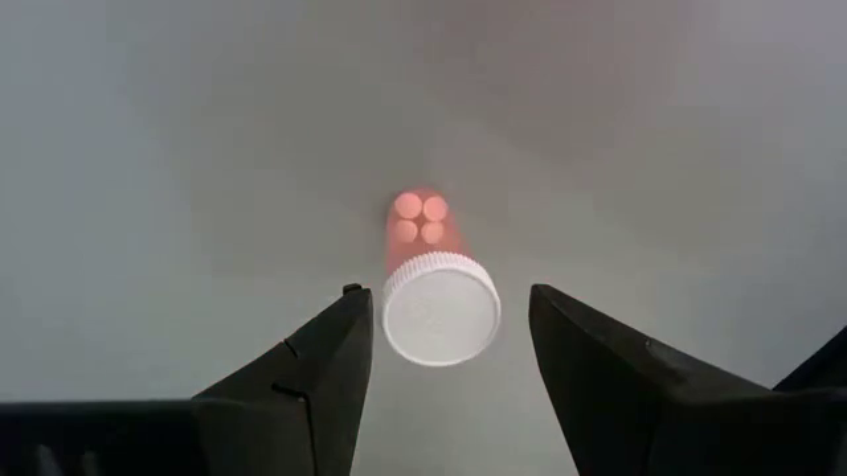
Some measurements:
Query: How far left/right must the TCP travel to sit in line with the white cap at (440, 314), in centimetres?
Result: 0.7 cm to the left.
